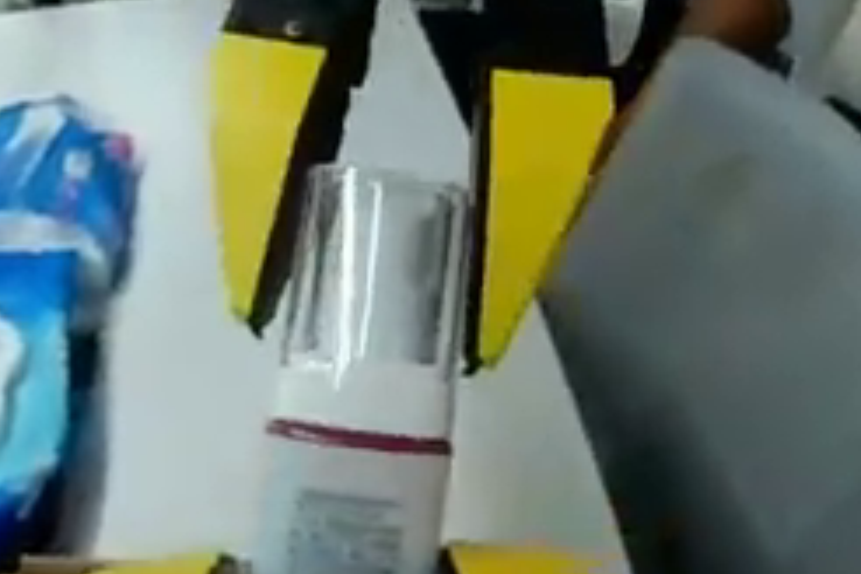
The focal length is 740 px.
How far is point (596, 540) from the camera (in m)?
0.26
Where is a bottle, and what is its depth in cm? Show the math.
Location: (344, 530)
Endpoints: (261, 505), (443, 522)
Span in pixels = sqrt((443 - 261)^2 + (522 - 505)^2) = 183 px
Physical span ≈ 2.7 cm
Distance from the camera = focal length * physical span / span in pixels = 740 * 2.7 / 183 = 10.9 cm
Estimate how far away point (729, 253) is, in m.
0.29
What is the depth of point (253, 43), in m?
0.12
